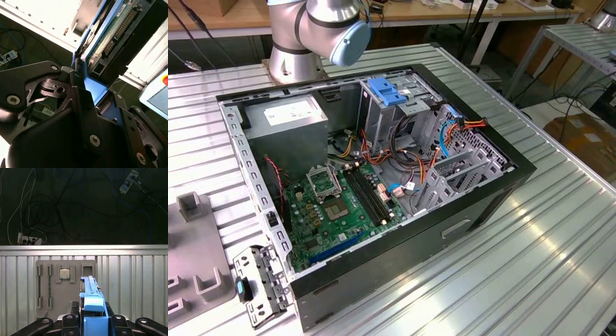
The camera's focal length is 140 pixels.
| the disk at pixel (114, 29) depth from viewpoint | 12 cm. |
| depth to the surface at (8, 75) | 8 cm. |
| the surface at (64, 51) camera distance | 133 cm. |
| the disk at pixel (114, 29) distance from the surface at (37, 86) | 8 cm. |
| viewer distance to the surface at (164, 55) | 49 cm. |
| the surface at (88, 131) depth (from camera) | 7 cm. |
